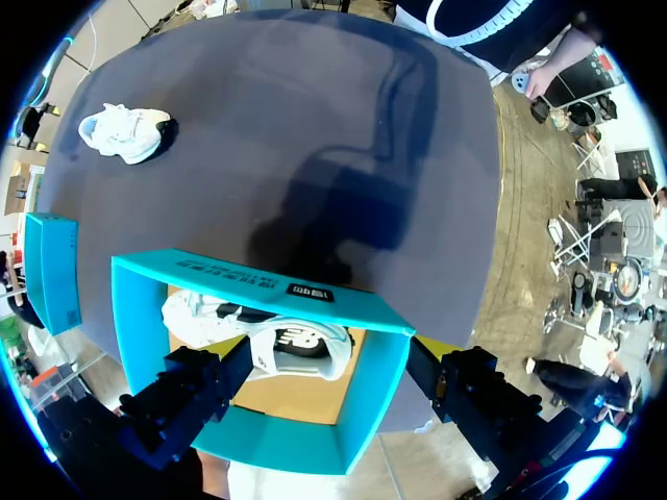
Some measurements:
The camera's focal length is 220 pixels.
For this image, determine the depth of pixel (x=243, y=208). (Unit: cm) Leave out the unit. 31.8
Camera distance of pixel (x=298, y=210) (cm)? Leave out the unit. 32.5
Give the 3D distance separating pixel (x=243, y=208) and pixel (x=409, y=413). (Unit: cm) Leave out the unit. 52.9
Compare the depth of pixel (x=231, y=189) and pixel (x=409, y=413); which is closer to the camera? pixel (x=231, y=189)
How distant is pixel (x=231, y=189) from pixel (x=483, y=330) (cm)? Leave out the unit. 168.1
Find the distance between pixel (x=289, y=255) and pixel (x=420, y=215). (Unit: cm) Leave out the unit. 22.2
What's the camera's distance to pixel (x=420, y=215) (cm)? Leave out the unit. 34.1
Is pixel (x=483, y=330) more remote from the camera than pixel (x=289, y=255)? (Y/N) Y
